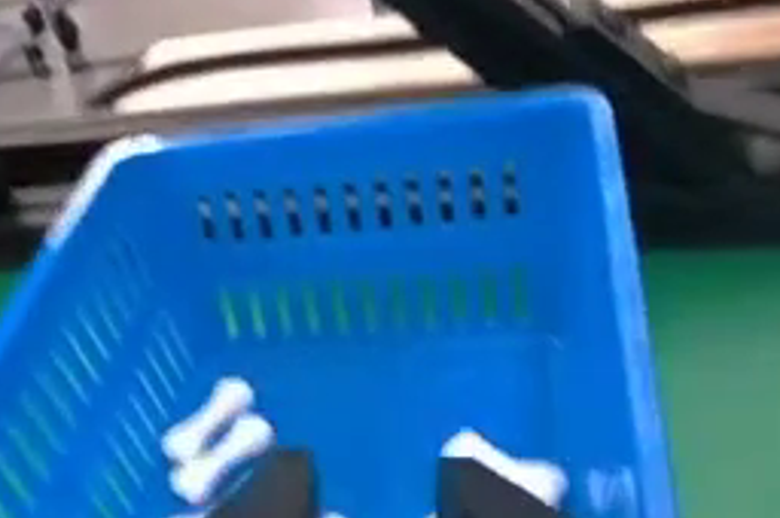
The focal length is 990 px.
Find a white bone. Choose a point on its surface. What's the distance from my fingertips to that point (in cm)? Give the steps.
Where the fingertips would meet: pixel (386, 491), depth: about 10.9 cm
White bone: pixel (233, 397), depth: about 23.2 cm
Forward = object depth - fingertip depth = 23.2 - 10.9 = 12.3 cm
Right of the fingertips: about -2.4 cm
Down from the fingertips: about -0.1 cm
Straight-line distance = sqrt(forward^2 + right^2 + down^2) = sqrt(12.3^2 + (-2.4)^2 + (-0.1)^2) = 12.5 cm
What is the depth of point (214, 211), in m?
0.237
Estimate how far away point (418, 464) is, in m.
0.211
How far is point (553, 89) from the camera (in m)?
0.211
